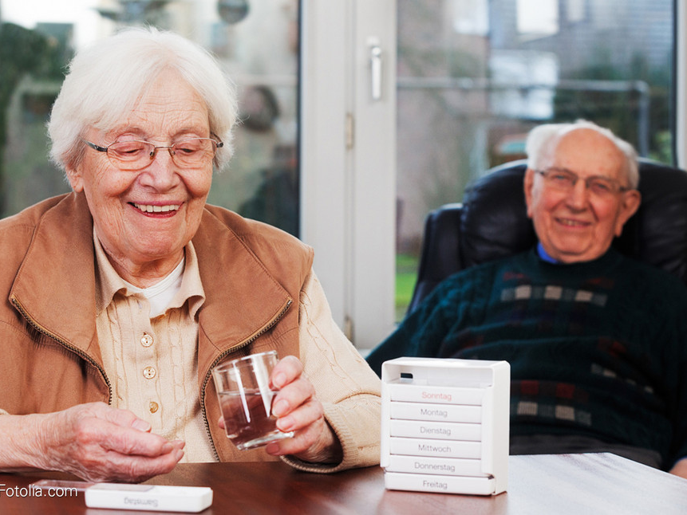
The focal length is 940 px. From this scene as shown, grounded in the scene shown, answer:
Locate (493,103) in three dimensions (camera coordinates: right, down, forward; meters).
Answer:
(0.50, -0.52, 3.14)

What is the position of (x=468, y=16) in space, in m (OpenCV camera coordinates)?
(0.41, -0.80, 3.09)

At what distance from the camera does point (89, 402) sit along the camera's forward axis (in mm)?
1481

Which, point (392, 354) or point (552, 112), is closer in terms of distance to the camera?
point (392, 354)

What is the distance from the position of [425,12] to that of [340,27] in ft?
0.96

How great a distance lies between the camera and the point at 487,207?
2.64 metres

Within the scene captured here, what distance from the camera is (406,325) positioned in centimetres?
251

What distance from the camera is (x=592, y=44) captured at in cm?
321

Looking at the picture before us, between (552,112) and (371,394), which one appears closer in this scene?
(371,394)

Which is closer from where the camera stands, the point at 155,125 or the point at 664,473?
the point at 664,473

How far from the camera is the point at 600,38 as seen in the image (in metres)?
3.21

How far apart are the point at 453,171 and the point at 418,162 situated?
0.42ft

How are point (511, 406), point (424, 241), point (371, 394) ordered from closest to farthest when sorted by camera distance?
1. point (371, 394)
2. point (511, 406)
3. point (424, 241)

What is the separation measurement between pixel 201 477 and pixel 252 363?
0.20 m

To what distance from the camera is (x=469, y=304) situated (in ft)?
8.17

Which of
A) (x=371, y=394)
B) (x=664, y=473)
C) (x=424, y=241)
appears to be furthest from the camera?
(x=424, y=241)

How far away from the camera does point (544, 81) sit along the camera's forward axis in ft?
10.4

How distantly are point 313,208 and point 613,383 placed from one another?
3.83 feet

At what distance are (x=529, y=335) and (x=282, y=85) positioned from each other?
120 centimetres

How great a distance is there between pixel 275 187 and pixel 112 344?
60.6 inches

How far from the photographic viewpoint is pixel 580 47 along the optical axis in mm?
3198

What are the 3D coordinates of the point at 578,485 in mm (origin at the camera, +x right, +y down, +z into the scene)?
(301, 293, 1204)

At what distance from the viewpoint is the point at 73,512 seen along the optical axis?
41.4 inches
